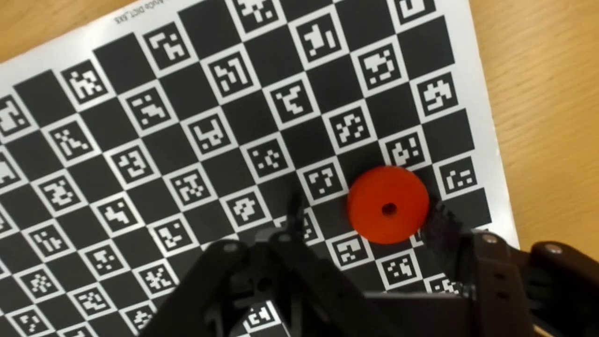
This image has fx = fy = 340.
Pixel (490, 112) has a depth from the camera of 0.15 m.
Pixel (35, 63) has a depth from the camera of 0.14 m.
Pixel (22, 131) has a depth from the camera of 0.15 m.
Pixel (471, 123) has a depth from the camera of 0.15 m.
